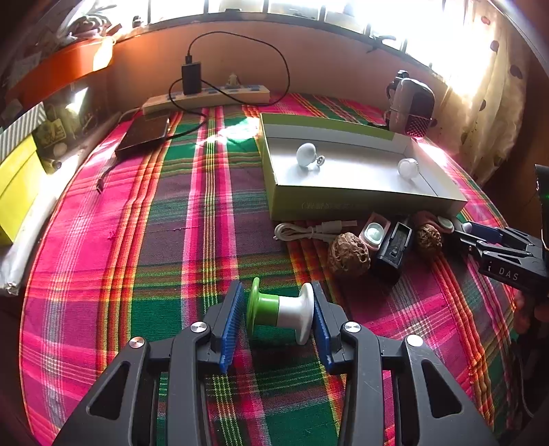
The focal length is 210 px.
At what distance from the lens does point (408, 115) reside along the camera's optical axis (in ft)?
0.954

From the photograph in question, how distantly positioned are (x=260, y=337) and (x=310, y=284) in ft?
0.141

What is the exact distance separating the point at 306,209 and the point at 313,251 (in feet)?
0.105

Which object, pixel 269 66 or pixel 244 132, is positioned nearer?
pixel 244 132

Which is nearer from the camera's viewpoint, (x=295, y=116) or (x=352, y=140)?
(x=295, y=116)

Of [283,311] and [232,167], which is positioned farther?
[232,167]

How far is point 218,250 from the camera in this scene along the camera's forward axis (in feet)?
0.477

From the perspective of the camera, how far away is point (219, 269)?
136mm

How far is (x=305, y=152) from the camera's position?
20.3cm

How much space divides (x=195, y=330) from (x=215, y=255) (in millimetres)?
74

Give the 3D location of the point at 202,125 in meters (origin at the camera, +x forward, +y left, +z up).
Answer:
(0.277, 0.107, 0.162)

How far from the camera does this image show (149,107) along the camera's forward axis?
0.981ft

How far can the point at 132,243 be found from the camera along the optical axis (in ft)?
0.460

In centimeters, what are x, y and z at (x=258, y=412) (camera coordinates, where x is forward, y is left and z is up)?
(8.3, 0.9, -9.5)

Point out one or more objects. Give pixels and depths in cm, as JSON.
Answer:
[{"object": "plaid cloth", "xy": [192, 213], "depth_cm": 16.5}, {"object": "green-and-white spool", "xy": [280, 310], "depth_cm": 9.8}]

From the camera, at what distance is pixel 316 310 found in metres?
0.091

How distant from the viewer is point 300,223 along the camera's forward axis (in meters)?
0.166

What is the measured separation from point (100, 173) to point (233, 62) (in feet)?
1.288
